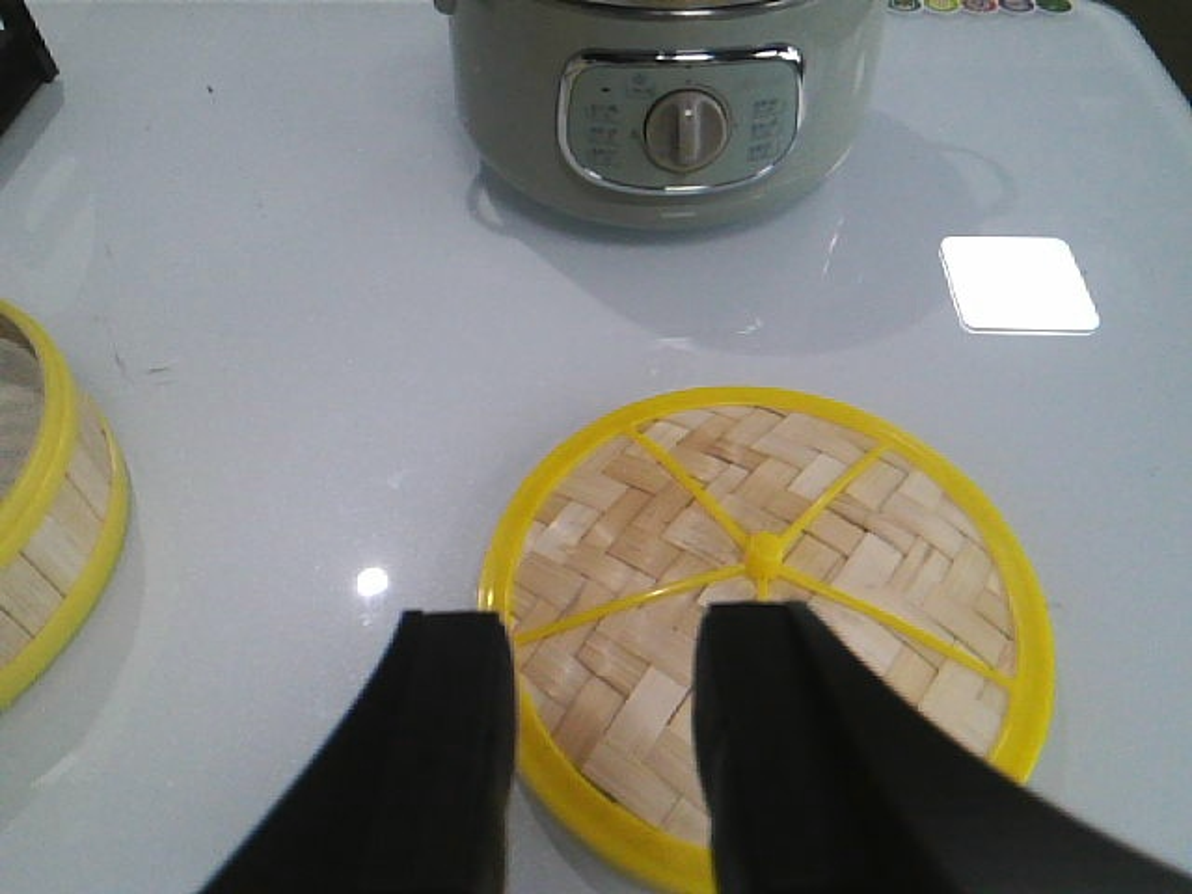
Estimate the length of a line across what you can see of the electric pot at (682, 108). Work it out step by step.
Actual size ≈ 22.2 cm
Edge pixels: (460, 114), (863, 114)
Size in pixels = 863 - 460 = 403 px
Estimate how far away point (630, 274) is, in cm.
50.8
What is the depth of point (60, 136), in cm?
59.7
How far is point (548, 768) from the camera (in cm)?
31.4
